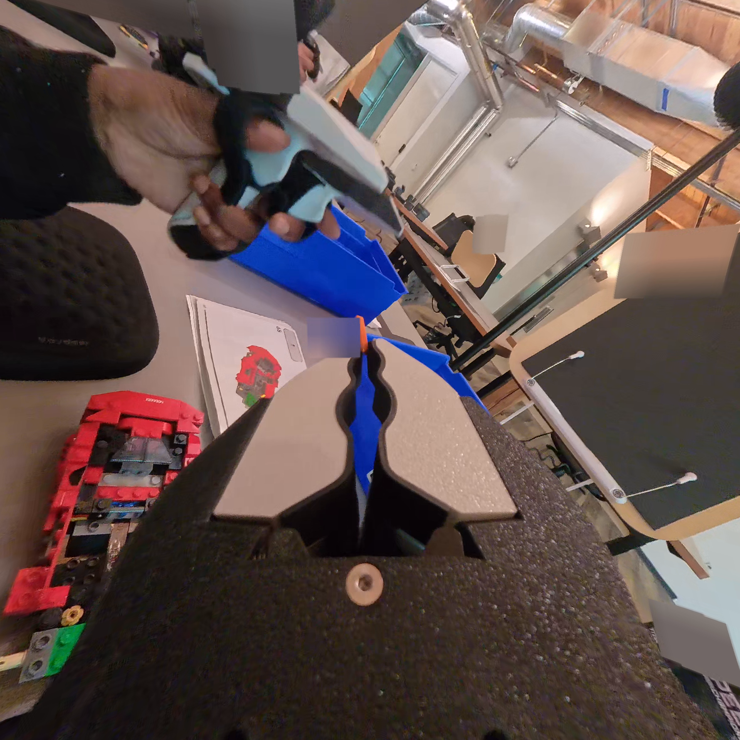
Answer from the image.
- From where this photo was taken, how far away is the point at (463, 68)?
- Its depth is about 4752 mm.
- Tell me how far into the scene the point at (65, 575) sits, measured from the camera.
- Around 157 mm.
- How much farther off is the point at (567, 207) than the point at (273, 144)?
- The point at (567, 207) is farther by 4088 mm.
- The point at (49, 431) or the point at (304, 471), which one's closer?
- That would be the point at (304, 471).
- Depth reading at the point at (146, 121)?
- The camera is 159 mm from the point at (146, 121).
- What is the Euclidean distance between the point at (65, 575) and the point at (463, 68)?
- It comes to 6773 mm.
